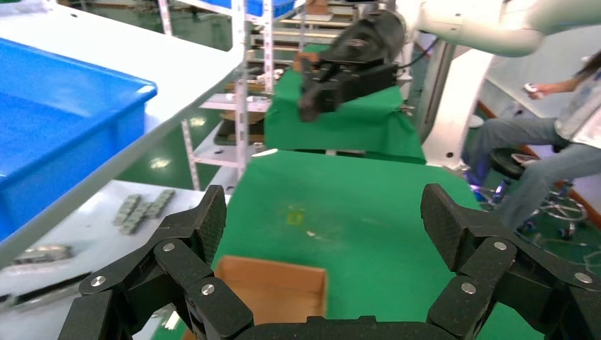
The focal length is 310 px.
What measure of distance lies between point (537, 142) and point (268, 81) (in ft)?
5.492

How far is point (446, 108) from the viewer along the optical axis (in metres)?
1.793

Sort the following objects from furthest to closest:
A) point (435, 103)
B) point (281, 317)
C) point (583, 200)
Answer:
1. point (583, 200)
2. point (435, 103)
3. point (281, 317)

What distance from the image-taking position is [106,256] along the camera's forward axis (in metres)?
0.770

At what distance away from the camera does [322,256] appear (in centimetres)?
60.9

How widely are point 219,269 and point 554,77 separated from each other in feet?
10.243

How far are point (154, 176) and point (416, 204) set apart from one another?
1892 millimetres

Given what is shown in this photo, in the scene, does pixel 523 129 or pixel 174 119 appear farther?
pixel 523 129

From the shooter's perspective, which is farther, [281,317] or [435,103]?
[435,103]

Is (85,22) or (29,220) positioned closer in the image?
(29,220)

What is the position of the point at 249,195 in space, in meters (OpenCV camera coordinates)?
(-0.126, 0.054, 0.755)

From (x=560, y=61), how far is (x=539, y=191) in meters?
1.588

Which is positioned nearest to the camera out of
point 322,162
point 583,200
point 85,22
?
point 85,22

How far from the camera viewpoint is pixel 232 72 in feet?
2.090

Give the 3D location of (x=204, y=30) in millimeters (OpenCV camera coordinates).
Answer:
(-1276, -1897, 4044)

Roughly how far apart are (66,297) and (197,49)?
2.029 ft

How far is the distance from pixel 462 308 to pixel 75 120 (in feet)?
1.561

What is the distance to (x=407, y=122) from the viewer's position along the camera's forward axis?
4.441 feet

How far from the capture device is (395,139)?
4.531 ft

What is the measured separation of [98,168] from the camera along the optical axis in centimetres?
31.5

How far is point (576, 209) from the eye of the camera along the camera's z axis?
2.112 meters

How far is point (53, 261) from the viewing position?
724 mm

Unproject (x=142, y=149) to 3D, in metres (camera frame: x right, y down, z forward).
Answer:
(-0.199, -0.030, 0.384)
